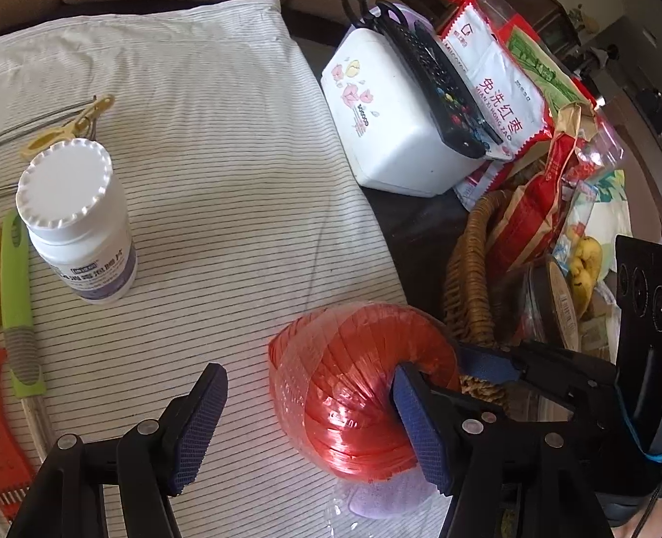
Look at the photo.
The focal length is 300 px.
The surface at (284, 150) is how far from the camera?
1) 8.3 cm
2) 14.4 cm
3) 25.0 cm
3
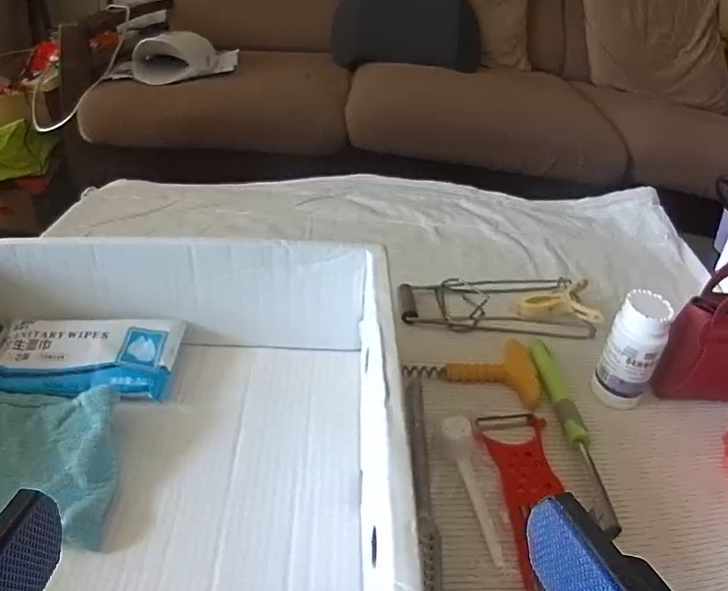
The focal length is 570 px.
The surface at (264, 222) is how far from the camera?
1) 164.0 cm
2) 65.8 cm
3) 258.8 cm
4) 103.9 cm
2
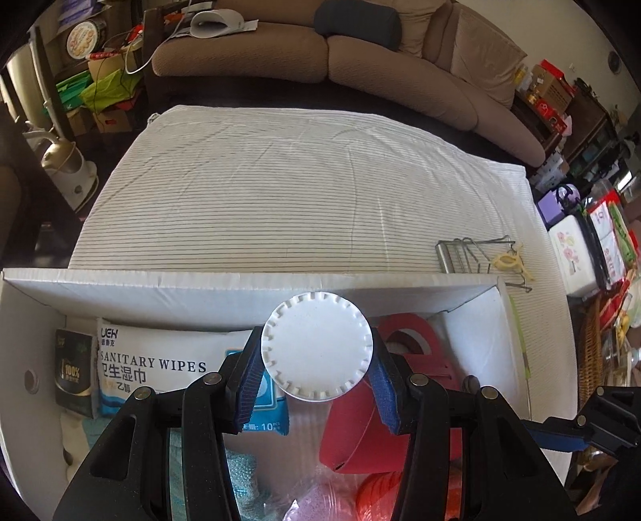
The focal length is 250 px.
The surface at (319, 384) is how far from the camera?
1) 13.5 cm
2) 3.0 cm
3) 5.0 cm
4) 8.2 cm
4
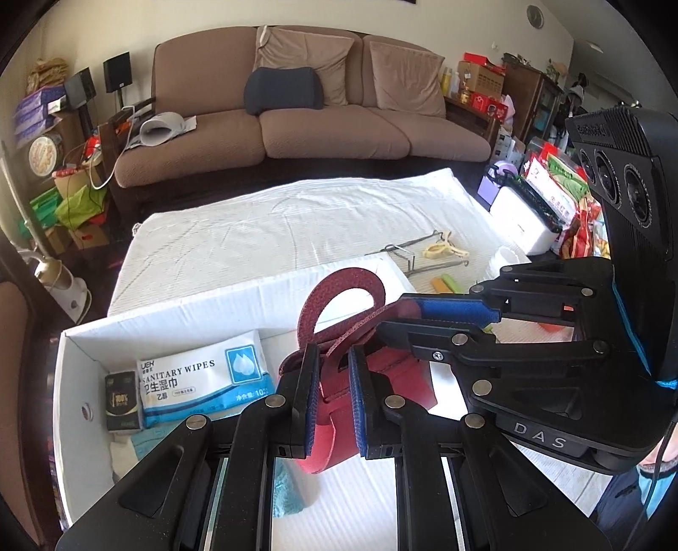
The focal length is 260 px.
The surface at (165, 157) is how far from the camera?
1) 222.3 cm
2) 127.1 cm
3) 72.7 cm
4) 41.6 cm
3
